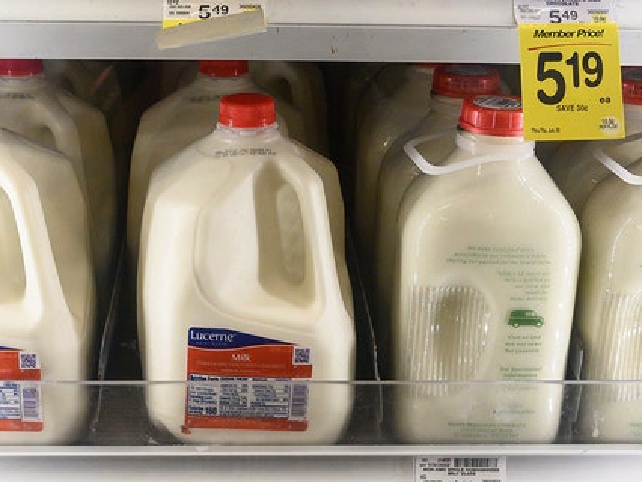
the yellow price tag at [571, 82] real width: 2.7 inches.
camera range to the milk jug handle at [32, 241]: 45.4 inches.
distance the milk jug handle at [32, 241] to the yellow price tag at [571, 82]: 15.6 inches.
